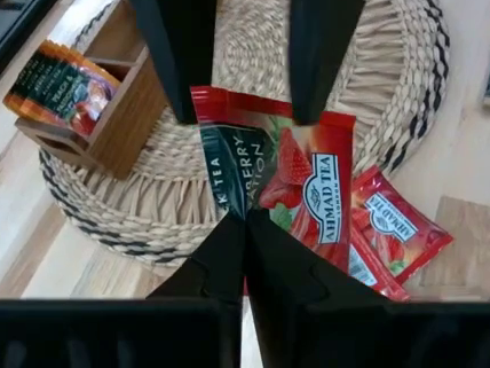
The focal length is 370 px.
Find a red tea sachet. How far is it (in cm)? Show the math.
Location: (404, 236)
Endpoints: (368, 241), (410, 204)
Apparent size = sqrt((410 - 368)**2 + (241 - 204)**2) = 56 px
Real size ~ 3.3 cm
Depth = focal length * real size / apparent size = 370 * 3.3 / 56 = 21.8 cm
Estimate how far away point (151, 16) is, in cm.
10.9
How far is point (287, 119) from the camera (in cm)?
11.9
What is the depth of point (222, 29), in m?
0.361
